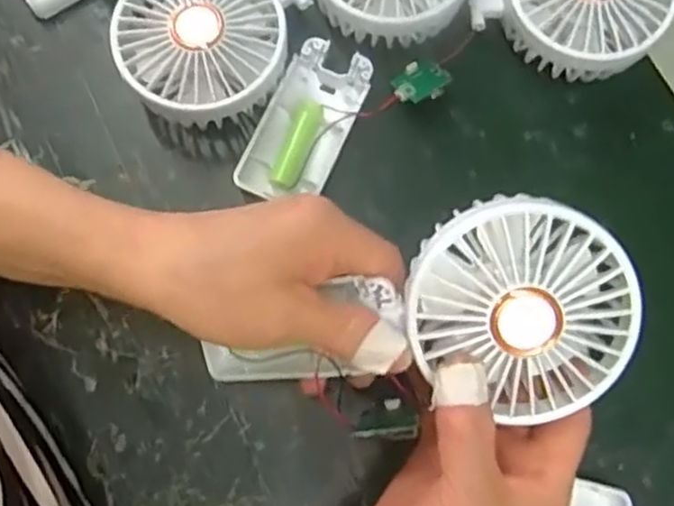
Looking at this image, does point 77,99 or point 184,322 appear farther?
point 77,99

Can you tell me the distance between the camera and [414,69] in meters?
0.371

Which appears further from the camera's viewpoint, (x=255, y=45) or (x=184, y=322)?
(x=255, y=45)

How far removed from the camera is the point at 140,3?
0.352 m

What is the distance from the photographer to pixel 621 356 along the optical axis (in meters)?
0.269

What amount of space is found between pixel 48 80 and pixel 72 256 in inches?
6.27

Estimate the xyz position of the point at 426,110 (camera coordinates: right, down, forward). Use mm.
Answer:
(50, -79, 387)

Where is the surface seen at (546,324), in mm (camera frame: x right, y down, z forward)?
(78, 26, 262)

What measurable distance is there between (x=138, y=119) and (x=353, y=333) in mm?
185

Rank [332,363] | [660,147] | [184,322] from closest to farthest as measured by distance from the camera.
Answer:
[184,322]
[332,363]
[660,147]

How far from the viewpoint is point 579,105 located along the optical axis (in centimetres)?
38.5

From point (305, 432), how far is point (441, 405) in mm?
111

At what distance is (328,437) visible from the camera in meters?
0.347

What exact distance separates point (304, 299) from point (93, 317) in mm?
149

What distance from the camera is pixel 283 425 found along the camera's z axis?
0.350m

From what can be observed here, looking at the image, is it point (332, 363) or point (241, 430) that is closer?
point (332, 363)

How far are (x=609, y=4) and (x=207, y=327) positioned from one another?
0.859 feet

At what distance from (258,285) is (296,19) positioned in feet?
0.615

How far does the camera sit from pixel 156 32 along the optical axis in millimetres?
347

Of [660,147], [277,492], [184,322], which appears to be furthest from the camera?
[660,147]

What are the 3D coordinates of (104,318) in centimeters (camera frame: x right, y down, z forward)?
(-11.9, 3.4, 36.0)

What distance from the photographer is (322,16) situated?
38.4 centimetres

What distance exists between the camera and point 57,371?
1.165 feet
